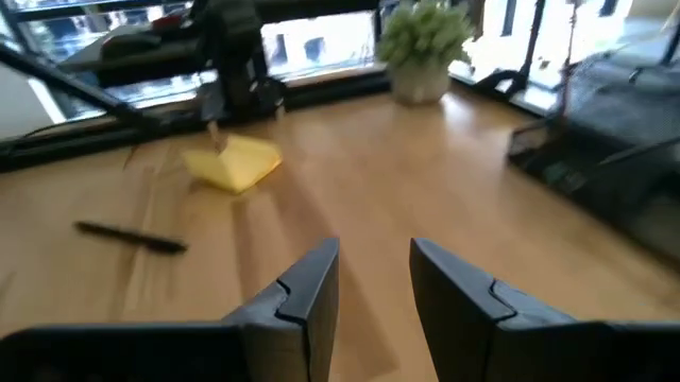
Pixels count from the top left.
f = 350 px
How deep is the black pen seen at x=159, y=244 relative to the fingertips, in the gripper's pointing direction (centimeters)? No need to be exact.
18 cm.
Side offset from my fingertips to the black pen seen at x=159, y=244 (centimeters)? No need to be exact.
Left by 18 cm.
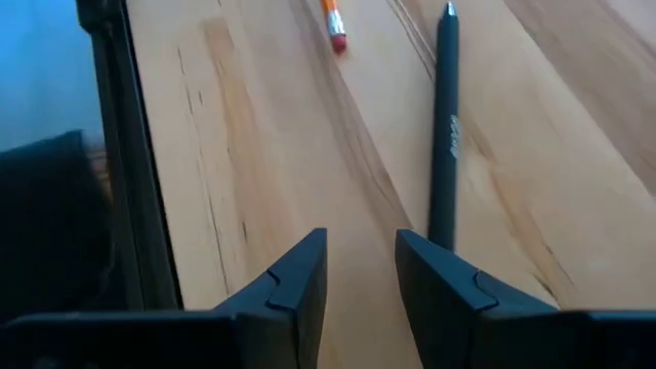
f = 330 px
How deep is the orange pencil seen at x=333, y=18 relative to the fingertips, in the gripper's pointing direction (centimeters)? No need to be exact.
8 cm.
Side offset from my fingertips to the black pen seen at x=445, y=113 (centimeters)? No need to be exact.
Right by 4 cm.
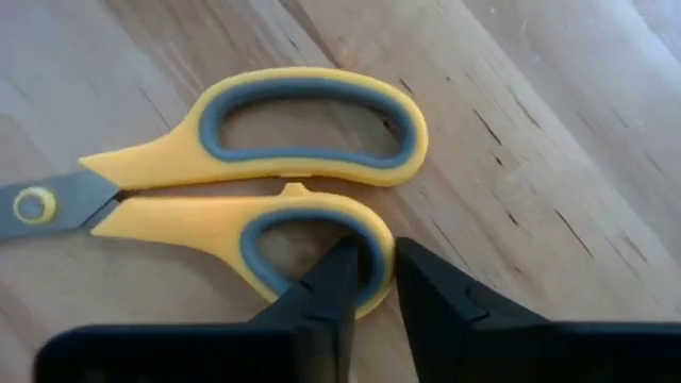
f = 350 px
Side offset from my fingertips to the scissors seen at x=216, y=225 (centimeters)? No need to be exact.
Left by 5 cm.
